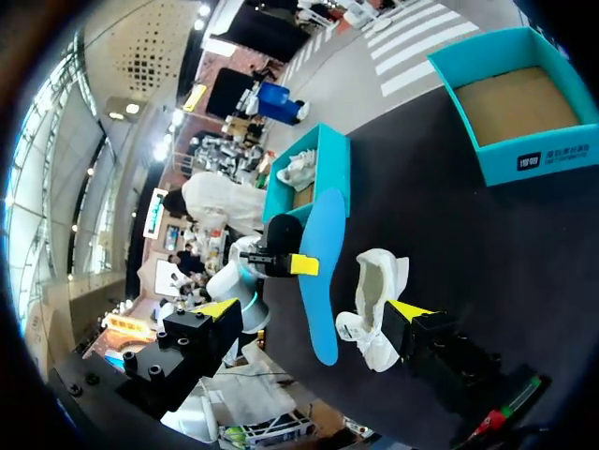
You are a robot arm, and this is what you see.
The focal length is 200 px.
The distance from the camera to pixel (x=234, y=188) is 55.4 inches.
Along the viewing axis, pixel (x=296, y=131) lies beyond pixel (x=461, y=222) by 104.9 inches.
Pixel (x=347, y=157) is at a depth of 25.1 inches.
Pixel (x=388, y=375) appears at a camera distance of 14.4 inches.
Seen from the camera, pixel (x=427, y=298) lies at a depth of 14.1 inches.
